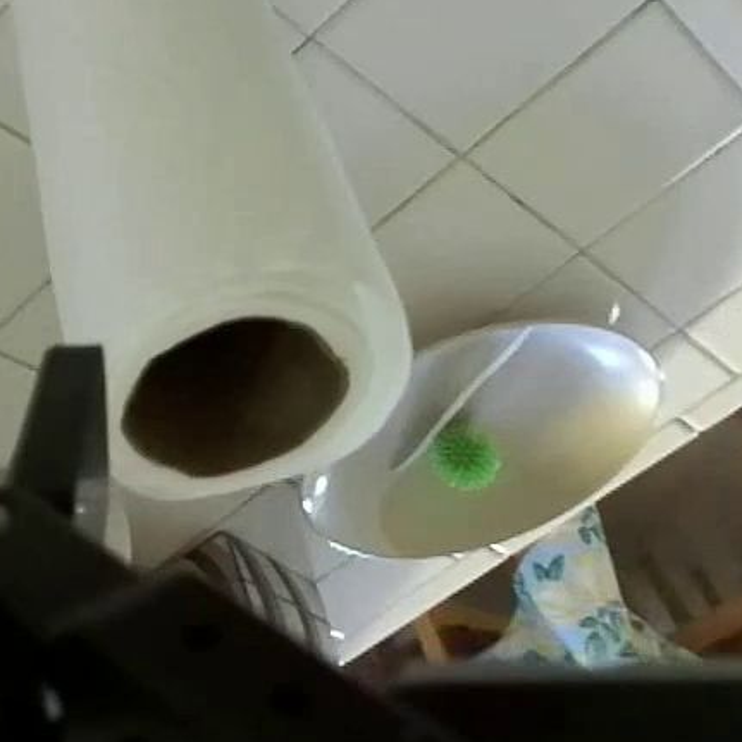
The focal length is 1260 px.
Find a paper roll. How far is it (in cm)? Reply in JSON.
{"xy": [226, 288], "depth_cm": 21.3}
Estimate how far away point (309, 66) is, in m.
0.540
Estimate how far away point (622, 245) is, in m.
0.660
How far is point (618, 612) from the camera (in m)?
1.858
